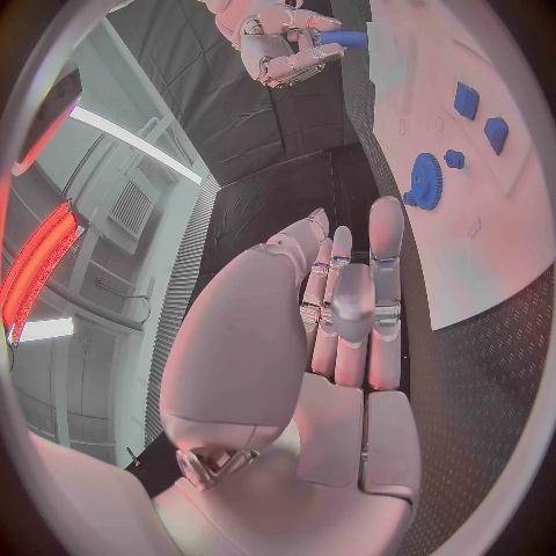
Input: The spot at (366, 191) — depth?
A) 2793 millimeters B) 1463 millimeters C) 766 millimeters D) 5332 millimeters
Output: C) 766 millimeters
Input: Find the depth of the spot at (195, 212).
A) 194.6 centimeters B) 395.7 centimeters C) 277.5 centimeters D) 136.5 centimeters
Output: D) 136.5 centimeters
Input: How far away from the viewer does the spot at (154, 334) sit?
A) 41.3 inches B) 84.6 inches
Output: A) 41.3 inches
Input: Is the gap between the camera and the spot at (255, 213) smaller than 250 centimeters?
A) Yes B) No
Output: A) Yes
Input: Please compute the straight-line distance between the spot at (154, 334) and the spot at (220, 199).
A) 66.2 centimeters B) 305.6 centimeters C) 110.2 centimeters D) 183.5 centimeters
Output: C) 110.2 centimeters
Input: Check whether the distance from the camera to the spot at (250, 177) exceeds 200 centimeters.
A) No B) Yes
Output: A) No
